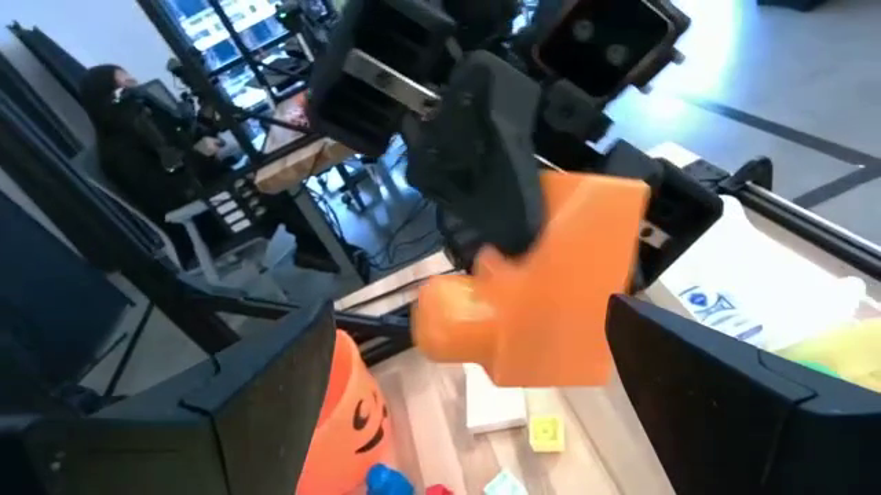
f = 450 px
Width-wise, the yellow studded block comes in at 4 cm.
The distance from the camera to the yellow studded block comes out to 47 cm.
